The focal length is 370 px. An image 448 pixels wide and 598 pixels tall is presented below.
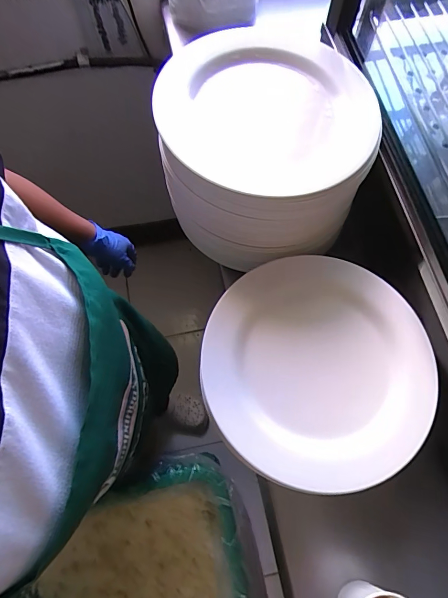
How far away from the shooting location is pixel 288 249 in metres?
0.448

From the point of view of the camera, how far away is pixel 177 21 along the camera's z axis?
701mm

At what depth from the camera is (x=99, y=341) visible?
11.29 inches

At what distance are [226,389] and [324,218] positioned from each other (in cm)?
21.5

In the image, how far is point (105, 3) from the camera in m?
0.719

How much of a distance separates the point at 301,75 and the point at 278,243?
200mm

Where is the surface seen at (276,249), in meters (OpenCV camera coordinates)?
(0.063, -0.059, 0.446)

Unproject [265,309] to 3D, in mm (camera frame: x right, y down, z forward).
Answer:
(47, 12, 429)

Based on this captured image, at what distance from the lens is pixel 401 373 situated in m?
0.398

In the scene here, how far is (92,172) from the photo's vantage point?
1151 mm

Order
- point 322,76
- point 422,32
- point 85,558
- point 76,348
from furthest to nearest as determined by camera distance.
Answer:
1. point 85,558
2. point 422,32
3. point 322,76
4. point 76,348

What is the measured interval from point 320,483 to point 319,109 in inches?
15.72

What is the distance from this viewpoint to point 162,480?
21.23 inches

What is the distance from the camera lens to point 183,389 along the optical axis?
4.650 ft

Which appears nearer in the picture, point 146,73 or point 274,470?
point 274,470

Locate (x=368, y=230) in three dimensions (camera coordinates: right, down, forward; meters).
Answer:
(0.180, -0.085, 0.466)

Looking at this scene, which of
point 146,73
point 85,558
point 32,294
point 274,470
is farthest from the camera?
point 146,73

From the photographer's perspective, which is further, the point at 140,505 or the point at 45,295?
the point at 140,505

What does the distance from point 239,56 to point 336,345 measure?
1.174 ft

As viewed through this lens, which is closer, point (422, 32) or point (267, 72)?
point (267, 72)

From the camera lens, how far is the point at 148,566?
2.112 feet

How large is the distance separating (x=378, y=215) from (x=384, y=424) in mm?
236

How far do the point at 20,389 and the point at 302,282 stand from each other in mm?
308
